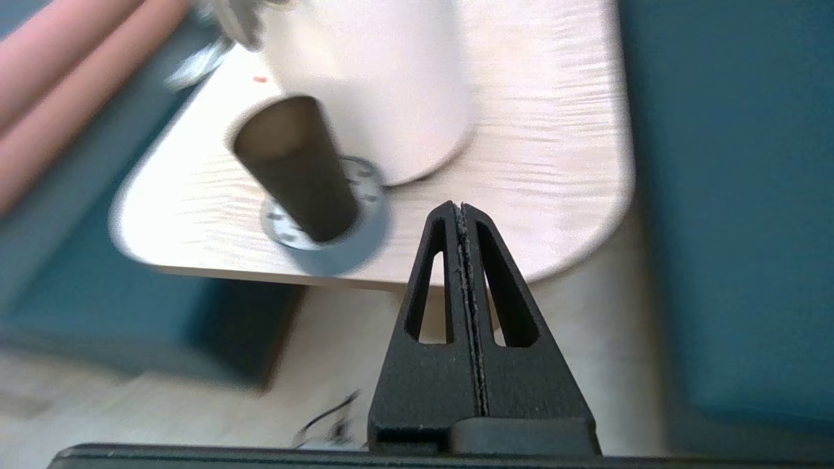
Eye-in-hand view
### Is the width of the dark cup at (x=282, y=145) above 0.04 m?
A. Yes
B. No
A

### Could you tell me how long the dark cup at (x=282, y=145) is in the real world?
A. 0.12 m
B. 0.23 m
A

